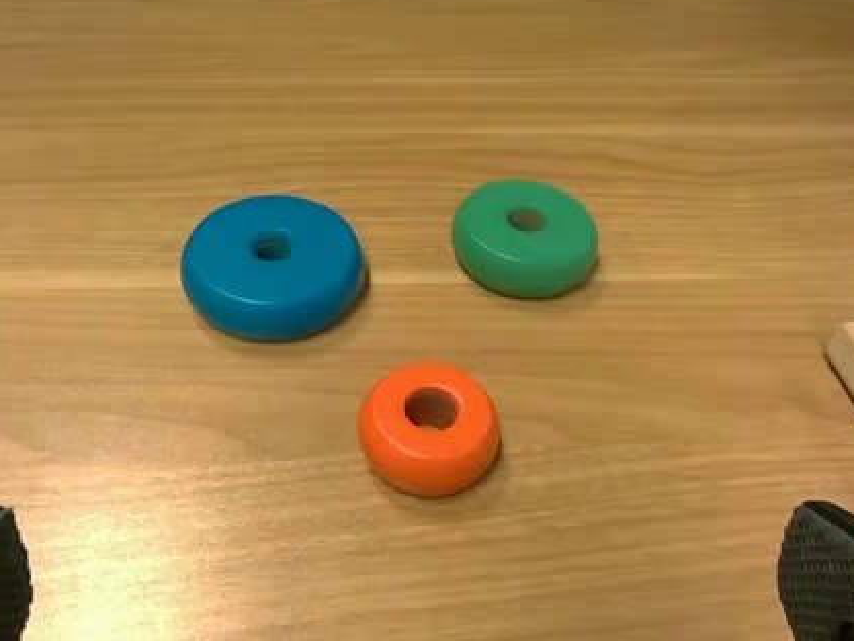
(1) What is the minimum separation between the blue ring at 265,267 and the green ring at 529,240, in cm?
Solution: 3.9 cm
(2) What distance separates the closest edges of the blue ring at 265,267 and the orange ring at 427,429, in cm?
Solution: 3.9 cm
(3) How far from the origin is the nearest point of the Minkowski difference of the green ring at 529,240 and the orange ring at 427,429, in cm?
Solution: 5.8 cm
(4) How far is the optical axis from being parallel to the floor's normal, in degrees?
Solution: 45°
